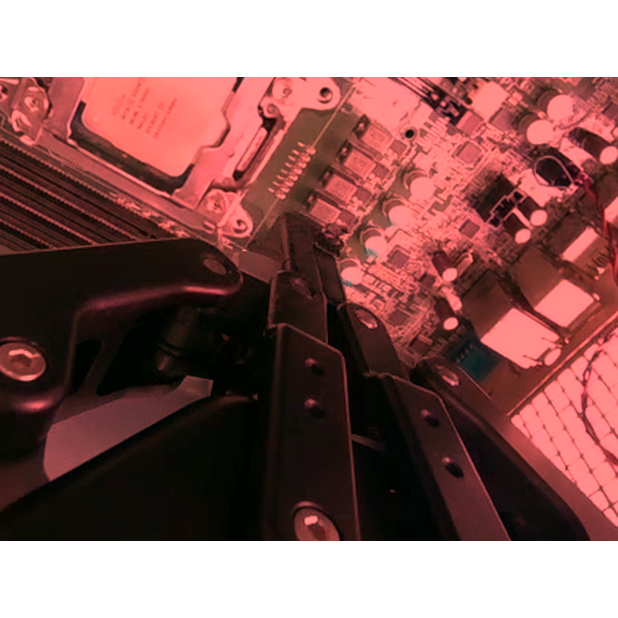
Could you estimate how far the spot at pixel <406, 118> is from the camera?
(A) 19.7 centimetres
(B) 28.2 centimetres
A
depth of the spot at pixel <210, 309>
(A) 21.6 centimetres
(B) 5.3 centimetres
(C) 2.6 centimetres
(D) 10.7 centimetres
D
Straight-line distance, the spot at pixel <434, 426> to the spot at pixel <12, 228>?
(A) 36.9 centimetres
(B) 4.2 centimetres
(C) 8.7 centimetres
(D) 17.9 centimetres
D
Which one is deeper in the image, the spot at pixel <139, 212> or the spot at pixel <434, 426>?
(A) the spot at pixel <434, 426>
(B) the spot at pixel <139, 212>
B
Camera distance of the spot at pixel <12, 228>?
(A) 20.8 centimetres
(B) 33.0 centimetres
A
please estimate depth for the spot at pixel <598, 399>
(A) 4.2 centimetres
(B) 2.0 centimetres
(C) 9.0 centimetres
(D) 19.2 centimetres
D
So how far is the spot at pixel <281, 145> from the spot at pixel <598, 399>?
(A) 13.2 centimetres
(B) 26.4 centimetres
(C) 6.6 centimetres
A
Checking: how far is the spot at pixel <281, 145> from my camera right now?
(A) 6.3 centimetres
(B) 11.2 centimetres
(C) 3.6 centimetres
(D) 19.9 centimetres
D
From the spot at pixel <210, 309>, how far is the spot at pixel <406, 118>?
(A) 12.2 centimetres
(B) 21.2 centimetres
A
